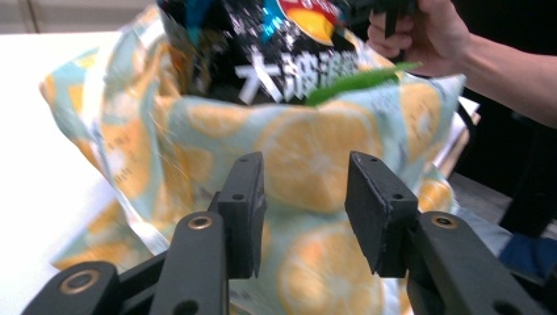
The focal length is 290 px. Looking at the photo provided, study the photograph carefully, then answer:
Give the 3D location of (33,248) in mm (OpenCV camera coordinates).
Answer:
(-152, 56, 175)

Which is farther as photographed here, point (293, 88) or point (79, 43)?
point (79, 43)

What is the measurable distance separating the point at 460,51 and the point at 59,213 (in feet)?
1.322

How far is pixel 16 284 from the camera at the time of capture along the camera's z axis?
0.159 meters

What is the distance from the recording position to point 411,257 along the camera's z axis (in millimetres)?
69

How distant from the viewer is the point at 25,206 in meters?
0.193

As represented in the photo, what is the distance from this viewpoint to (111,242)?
16.9 cm

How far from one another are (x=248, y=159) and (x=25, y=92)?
0.313 meters

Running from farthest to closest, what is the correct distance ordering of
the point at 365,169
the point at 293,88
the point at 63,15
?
the point at 63,15
the point at 293,88
the point at 365,169

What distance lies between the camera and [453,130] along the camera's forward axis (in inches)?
17.60

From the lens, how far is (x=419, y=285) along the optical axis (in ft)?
0.218

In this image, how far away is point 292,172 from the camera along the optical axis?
12.5 cm

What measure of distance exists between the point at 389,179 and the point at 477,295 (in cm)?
3.8

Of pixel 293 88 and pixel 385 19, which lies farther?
pixel 385 19

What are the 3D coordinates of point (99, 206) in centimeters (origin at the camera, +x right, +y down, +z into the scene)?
(-13.1, 3.6, 20.7)

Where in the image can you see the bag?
(315, 146)

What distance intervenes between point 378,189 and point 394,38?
0.283 metres

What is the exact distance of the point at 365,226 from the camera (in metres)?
0.083
